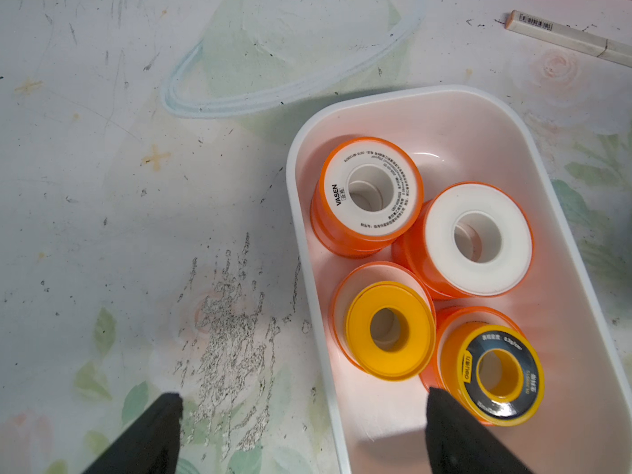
Tell me if the tool tip is pointed at the yellow-rimmed spool at (390, 318) with no more than 40 mm of miss. Answer yes or no. -> No
How far forward, along the gripper's axis, is the yellow-rimmed spool at (390, 318) from the tips of the jaws? Answer in millimeters. A rough figure will do. Just the number. -> 94
